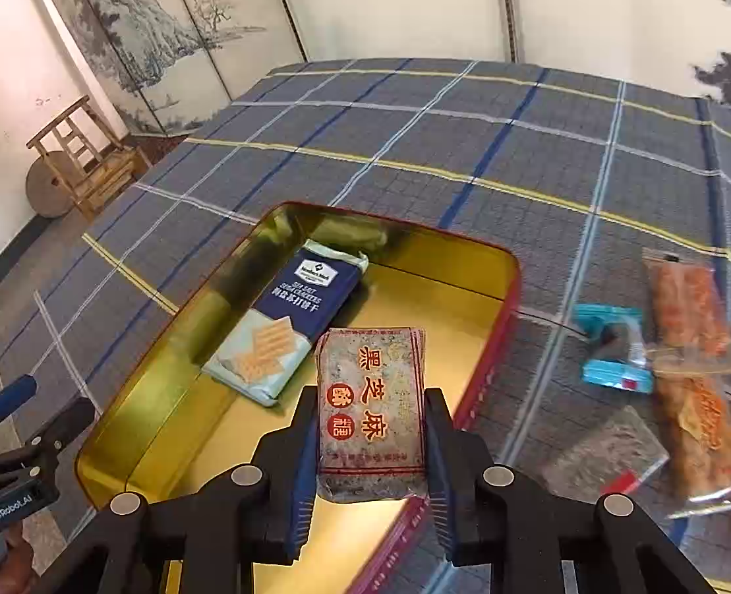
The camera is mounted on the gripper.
Let me know the depth of the black sesame candy pack at 372,413. Reply in plain English.
From the lens, the black sesame candy pack at 372,413 is about 4.0 inches away.
Let me know the depth of pixel 248,277. Reply in plain English.
From the lens, pixel 248,277 is about 11.1 inches away.
Let me know the depth of the gold-lined tin at 171,426. Reply in plain English.
From the lens, the gold-lined tin at 171,426 is about 9.6 inches away.
Let me know the depth of pixel 41,204. Reply in plain English.
From the lens, pixel 41,204 is about 82.5 inches away.
Let me know the depth of pixel 545,324. Reply in plain English.
From the lens, pixel 545,324 is about 8.8 inches away.
